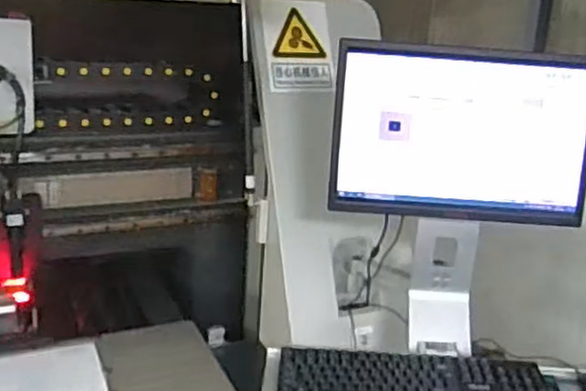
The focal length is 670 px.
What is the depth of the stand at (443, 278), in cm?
118.4
